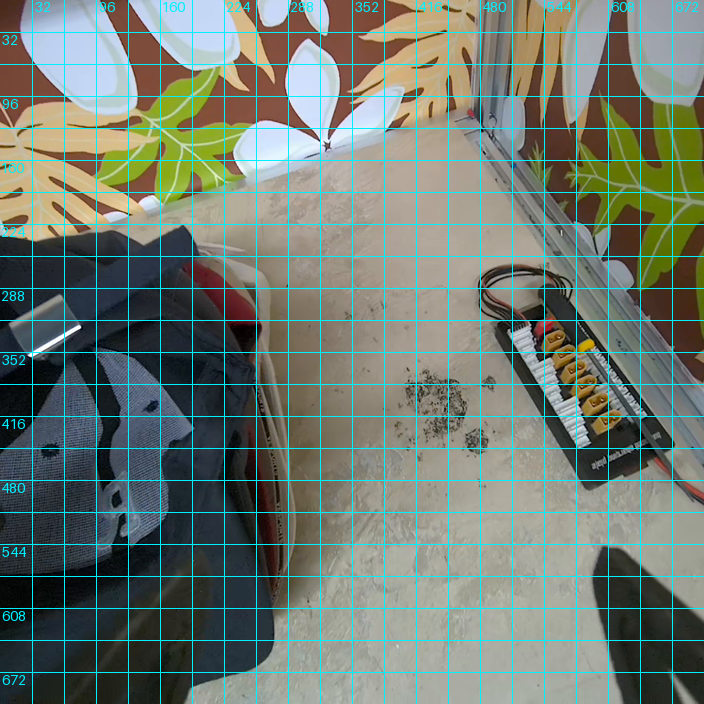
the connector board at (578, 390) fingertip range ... 245 millimetres
